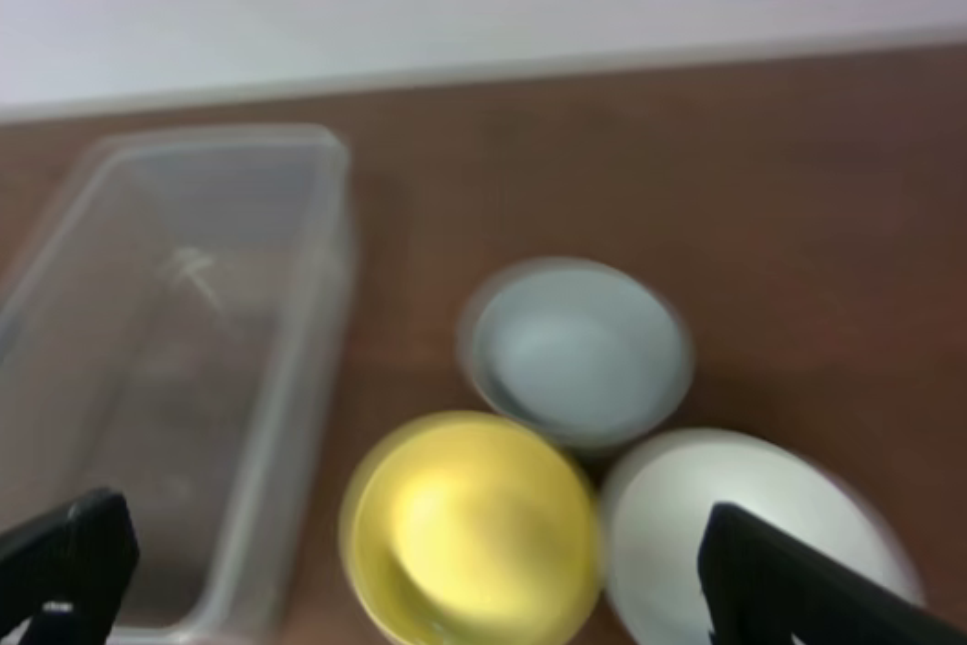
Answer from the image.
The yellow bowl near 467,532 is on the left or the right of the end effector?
right
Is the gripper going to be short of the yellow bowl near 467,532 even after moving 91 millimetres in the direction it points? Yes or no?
Yes
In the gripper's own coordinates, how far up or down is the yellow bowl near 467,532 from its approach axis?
165 millimetres down
